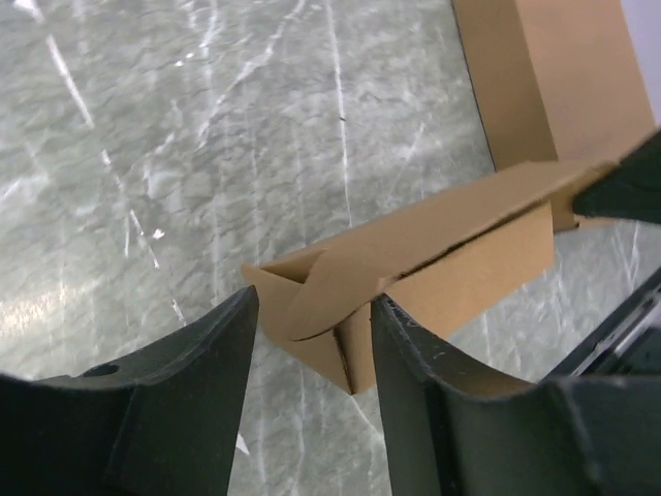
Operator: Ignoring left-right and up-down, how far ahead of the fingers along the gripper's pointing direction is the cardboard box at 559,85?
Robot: approximately 26.5 cm
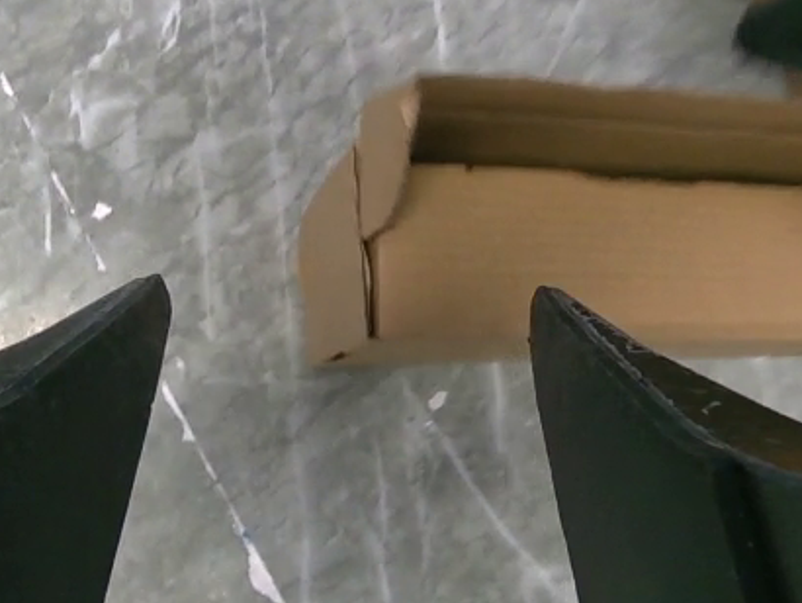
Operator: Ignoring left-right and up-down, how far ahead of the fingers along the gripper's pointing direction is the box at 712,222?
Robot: approximately 6.2 cm
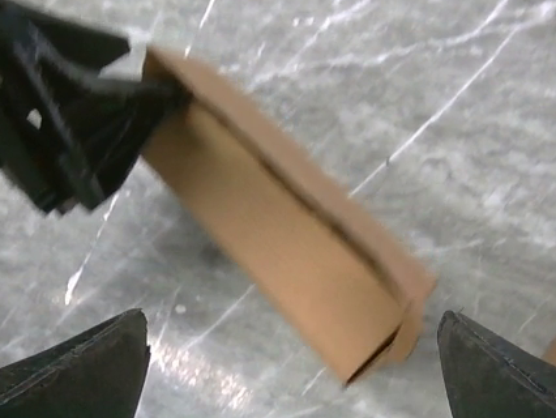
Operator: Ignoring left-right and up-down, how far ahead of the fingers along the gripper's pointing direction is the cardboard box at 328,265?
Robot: approximately 8.1 cm
